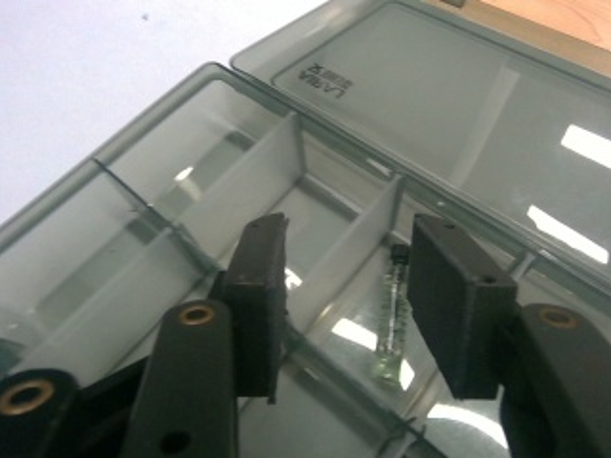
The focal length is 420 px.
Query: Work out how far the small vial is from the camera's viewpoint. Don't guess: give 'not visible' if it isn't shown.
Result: 0.158 metres
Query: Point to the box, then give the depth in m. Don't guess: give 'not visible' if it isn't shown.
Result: column 96, row 237, 0.182 metres
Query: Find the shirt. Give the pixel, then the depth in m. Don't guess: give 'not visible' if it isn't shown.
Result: not visible
